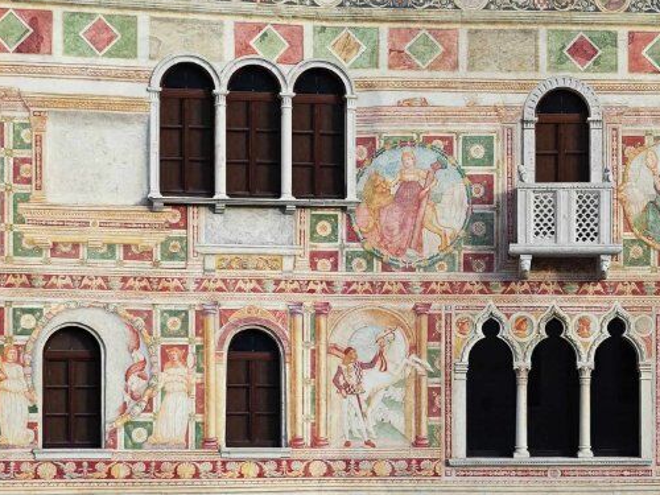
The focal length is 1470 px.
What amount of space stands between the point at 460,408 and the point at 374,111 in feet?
13.6

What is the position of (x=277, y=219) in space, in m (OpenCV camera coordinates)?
(-0.69, -0.37, 19.68)

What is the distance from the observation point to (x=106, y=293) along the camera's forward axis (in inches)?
760

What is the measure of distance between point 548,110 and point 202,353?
5713 mm

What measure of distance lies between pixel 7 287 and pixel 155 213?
2125mm

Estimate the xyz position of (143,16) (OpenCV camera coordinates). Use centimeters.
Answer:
(-246, -305, 1950)

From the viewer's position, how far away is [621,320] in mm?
19871

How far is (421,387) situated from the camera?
19.8 metres

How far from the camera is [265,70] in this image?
19.8 m

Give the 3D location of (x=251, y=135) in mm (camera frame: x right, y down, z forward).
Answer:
(-1051, -1504, 19780)

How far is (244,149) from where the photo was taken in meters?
19.7

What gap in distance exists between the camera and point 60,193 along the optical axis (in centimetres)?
1927

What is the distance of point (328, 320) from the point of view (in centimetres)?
1971

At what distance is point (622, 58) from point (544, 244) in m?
2.85

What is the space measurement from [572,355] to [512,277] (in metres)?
1.39

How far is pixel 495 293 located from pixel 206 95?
469 cm

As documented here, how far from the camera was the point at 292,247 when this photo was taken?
19671 mm

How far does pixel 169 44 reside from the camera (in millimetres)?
19550
